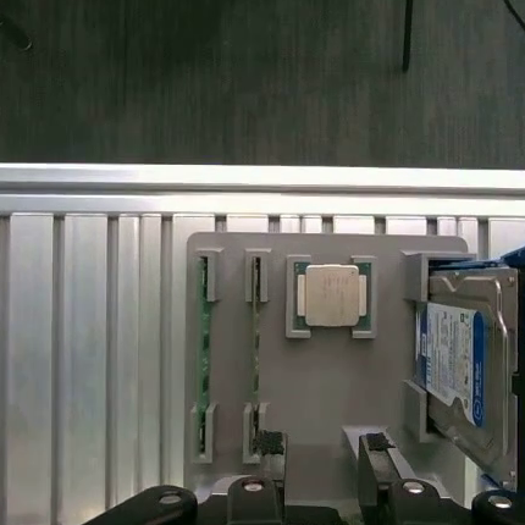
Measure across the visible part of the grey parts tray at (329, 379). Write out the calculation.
Real size ≈ 19.3 cm
Edge pixels: (324, 499), (328, 235)
Apparent size = sqrt((328 - 324)^2 + (499 - 235)^2) = 264 px
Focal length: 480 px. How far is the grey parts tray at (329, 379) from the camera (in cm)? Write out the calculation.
Depth = focal length * real size / apparent size = 480 * 19.3 / 264 = 35.1 cm
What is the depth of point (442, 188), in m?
0.368
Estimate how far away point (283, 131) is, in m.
1.207
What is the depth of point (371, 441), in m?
0.146
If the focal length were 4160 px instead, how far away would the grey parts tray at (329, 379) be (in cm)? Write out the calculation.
Depth = focal length * real size / apparent size = 4160 * 19.3 / 264 = 304.1 cm
